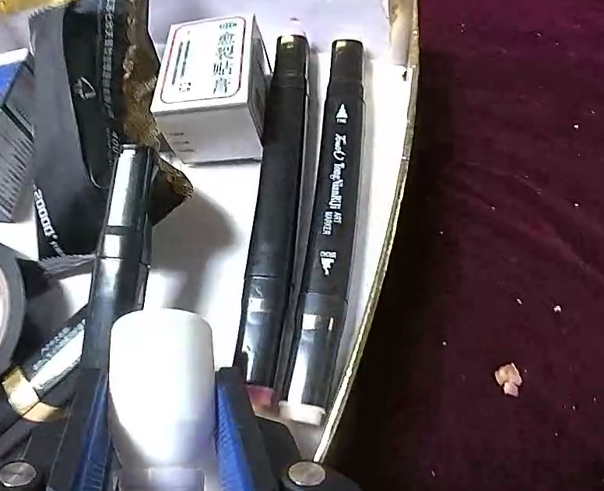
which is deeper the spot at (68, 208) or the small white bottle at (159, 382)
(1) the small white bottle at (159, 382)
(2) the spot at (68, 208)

2

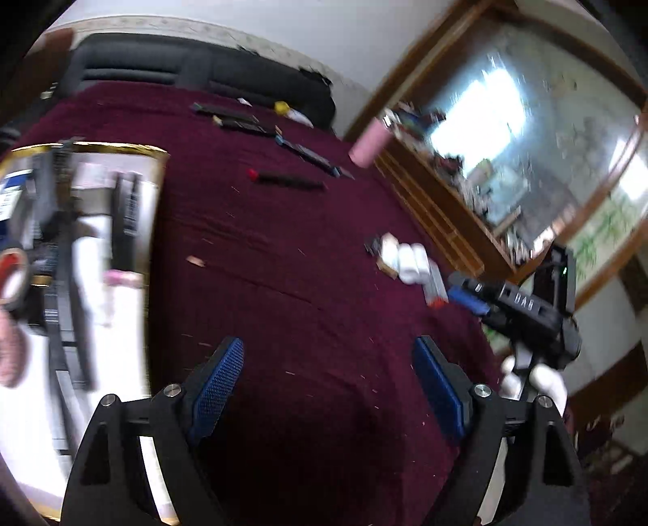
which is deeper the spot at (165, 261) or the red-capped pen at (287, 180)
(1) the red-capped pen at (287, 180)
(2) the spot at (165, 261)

1

